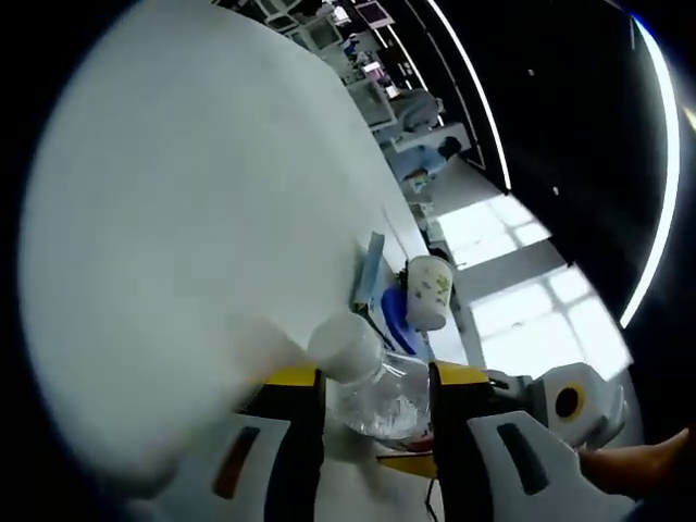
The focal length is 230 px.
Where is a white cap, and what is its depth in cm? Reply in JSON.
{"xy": [344, 347], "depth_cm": 9.8}
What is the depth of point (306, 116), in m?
0.24
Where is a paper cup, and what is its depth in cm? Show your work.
Pixel: (429, 272)
Endpoints: (427, 330), (430, 256)
Size in the image = sqrt((430 - 427)^2 + (330 - 256)^2) = 74 px
Real size ≈ 9.7 cm
Distance = focal length * real size / size in the image = 230 * 9.7 / 74 = 30.1 cm
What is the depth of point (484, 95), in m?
2.70
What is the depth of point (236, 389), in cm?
7.2
